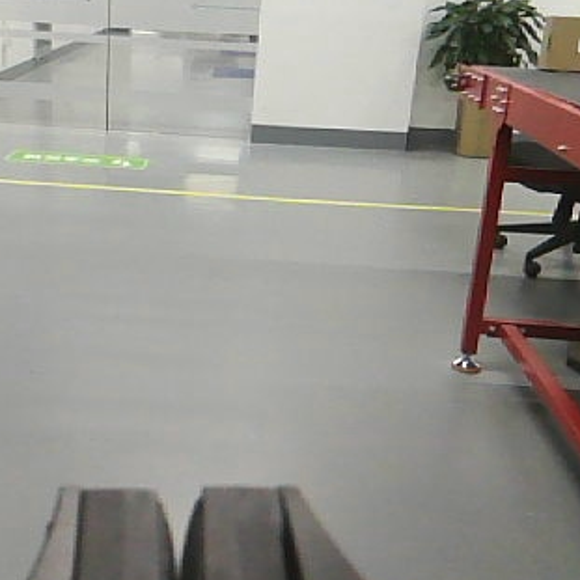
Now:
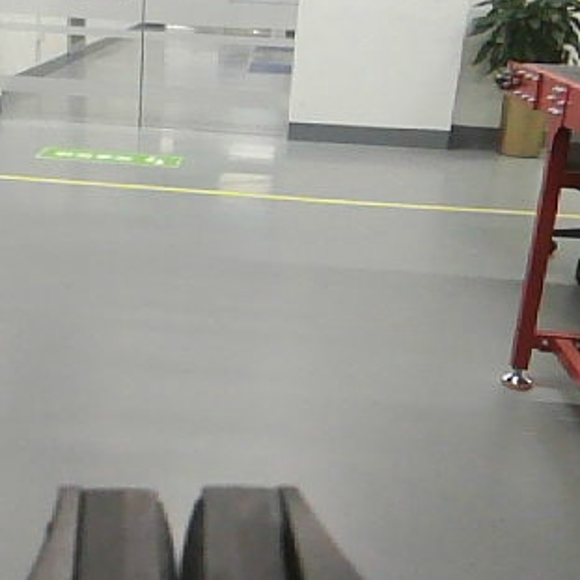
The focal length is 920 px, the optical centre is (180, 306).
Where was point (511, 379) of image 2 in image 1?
[462, 364]
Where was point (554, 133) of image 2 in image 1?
[497, 130]
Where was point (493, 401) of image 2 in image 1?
[445, 385]
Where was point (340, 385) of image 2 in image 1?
[301, 371]
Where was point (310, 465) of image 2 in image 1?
[273, 445]
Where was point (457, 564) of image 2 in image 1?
[409, 530]
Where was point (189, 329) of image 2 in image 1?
[157, 321]
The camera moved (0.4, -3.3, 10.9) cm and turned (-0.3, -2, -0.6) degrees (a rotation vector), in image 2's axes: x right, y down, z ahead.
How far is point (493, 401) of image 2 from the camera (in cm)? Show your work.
Same point in image 1: (445, 385)
Lens distortion: small
Corrected for the turn = (445, 385) rotated by (0.3, 2, 0.6) degrees = (479, 384)
Parallax in y = 384 - 401 = -17 px
Pixels from centre = 384 - 306 = 78 px
Depth = (focal length * move down - pixels from centre * move ahead) / parallax = (920 * (-3.3) - 78 * 10.9) / (-17) = (-3036 - 850.2) / (-17) = -3886.2 / (-17) = 228.6 cm
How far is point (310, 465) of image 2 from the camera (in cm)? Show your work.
Same point in image 1: (273, 445)
Lens distortion: small
Corrected for the turn = (273, 445) rotated by (0.3, 2, 0.6) degrees = (304, 442)
Parallax in y = 442 - 465 = -23 px
Pixels from centre = 442 - 306 = 136 px
Depth = (focal length * move down - pixels from centre * move ahead) / parallax = (920 * (-3.3) - 136 * 10.9) / (-23) = (-3036 - 1482.4) / (-23) = -4518.4 / (-23) = 196.5 cm
